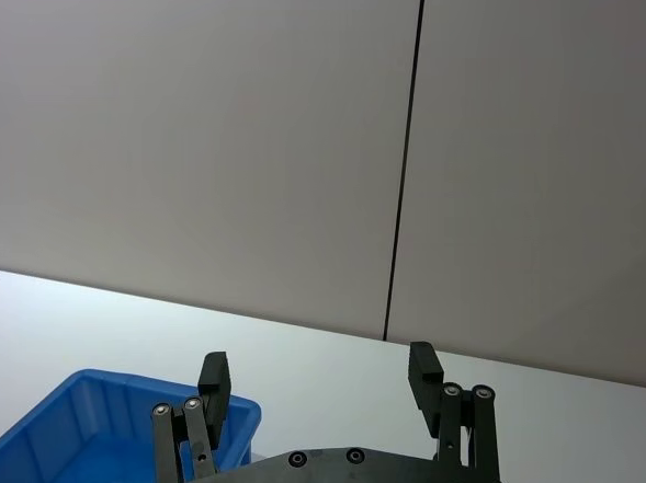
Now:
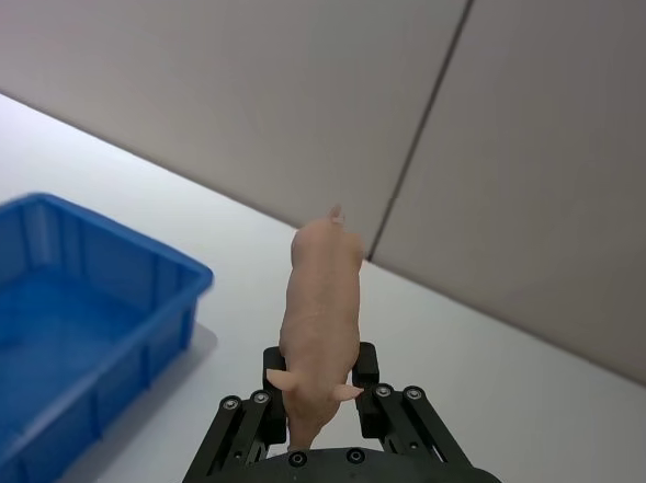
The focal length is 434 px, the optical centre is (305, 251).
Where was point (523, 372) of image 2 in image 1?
[559, 412]
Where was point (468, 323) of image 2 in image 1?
[493, 376]
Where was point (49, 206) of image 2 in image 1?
[92, 380]
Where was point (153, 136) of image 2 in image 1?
[154, 275]
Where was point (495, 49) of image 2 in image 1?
[442, 140]
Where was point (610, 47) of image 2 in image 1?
[534, 120]
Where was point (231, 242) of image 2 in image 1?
[255, 359]
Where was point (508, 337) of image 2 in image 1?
[533, 380]
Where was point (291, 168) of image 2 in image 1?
[290, 274]
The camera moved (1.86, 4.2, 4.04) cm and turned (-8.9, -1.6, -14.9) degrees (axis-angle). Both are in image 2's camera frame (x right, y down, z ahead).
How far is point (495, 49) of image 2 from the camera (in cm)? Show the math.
In image 1: (442, 140)
Lens distortion: small
With the camera's turn undone = (442, 140) rotated by (8.9, 1.6, 14.9) degrees = (497, 108)
Shift in y = 108 − 49 = 59 px
Pixels from centre = 108 − 251 = -143 px
Depth = (focal length × move down − pixels from centre × move ahead) / shift = (434 × 4.2 − (-143) × 4.04) / 59 = (1822.8 − (-577.72)) / 59 = 2400.52 / 59 = 40.7 cm
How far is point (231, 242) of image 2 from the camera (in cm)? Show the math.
In image 1: (255, 359)
Lens distortion: small
With the camera's turn undone = (255, 359) rotated by (8.9, 1.6, 14.9) degrees = (251, 276)
Shift in y = 276 − 242 = 34 px
Pixels from centre = 276 − 251 = 25 px
Depth = (focal length × move down − pixels from centre × move ahead) / shift = (434 × 4.2 − 25 × 4.04) / 34 = (1822.8 − 101) / 34 = 1721.8 / 34 = 50.6 cm
